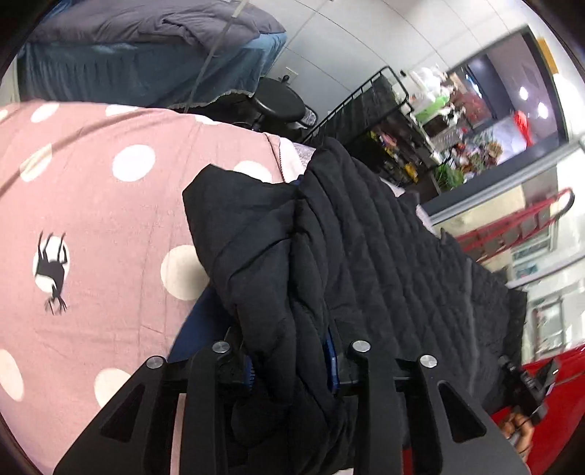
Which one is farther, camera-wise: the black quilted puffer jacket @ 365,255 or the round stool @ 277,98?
The round stool.
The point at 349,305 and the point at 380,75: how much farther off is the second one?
0.635 m.
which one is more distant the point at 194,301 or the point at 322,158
The point at 194,301.
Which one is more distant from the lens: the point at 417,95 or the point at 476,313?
The point at 417,95.
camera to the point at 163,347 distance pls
0.202 m.
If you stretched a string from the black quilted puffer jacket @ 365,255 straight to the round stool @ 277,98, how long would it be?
0.954 m.
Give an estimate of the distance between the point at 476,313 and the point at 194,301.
0.333 m.
